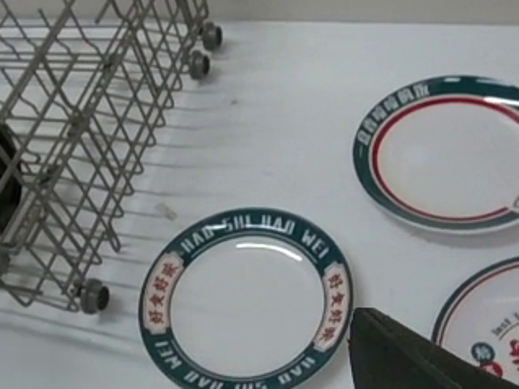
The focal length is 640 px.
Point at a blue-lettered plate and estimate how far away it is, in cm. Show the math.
Location: (244, 308)
Opposite edges: (140, 305), (352, 305)
Span in pixels = 352 - 140 = 212 px
Physical span ≈ 19.6 cm
Depth = focal length * physical span / span in pixels = 640 * 19.6 / 212 = 59.2 cm
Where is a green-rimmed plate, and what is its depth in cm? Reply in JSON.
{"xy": [457, 153], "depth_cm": 62.7}
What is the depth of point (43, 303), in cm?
63.3
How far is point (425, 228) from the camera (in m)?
0.59
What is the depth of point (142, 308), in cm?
60.7
